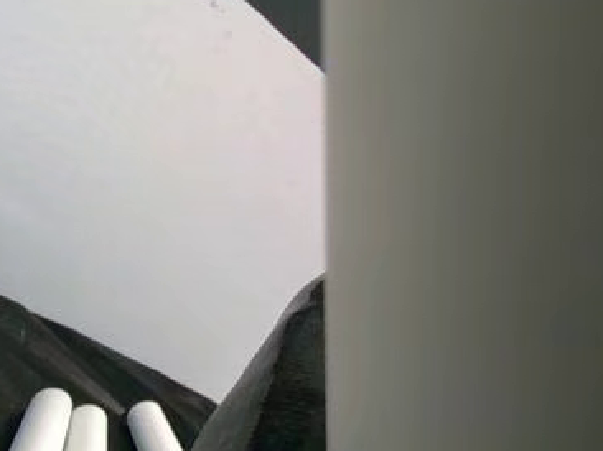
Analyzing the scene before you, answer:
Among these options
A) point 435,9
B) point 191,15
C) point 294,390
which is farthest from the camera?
point 191,15

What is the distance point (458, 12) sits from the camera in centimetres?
5.3

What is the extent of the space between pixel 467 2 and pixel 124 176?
0.65 m

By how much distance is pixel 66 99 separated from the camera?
0.64m

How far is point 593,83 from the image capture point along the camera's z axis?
0.05m

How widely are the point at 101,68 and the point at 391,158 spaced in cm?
61.4

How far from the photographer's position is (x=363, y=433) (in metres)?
0.07

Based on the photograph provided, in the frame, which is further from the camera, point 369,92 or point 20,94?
point 20,94

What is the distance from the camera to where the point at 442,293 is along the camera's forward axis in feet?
0.20

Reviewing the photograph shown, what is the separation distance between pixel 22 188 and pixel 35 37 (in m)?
0.14

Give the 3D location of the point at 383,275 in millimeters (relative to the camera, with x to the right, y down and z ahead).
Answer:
(8, 5, 65)

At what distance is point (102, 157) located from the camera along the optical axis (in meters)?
0.67

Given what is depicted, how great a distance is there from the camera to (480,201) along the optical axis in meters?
0.06

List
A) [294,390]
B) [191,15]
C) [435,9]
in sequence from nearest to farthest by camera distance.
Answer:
1. [435,9]
2. [294,390]
3. [191,15]

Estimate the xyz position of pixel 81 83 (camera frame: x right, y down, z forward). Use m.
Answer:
(-0.196, -0.129, 0.633)

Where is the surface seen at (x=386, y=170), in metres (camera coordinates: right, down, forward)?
(0.008, -0.005, 0.062)

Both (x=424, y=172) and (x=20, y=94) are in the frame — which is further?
(x=20, y=94)

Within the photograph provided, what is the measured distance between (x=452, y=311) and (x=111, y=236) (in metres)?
0.68

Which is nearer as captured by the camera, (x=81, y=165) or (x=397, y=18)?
(x=397, y=18)

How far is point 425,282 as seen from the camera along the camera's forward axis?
0.201 ft

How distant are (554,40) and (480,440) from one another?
0.120 feet

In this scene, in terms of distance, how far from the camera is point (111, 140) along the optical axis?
2.164 ft
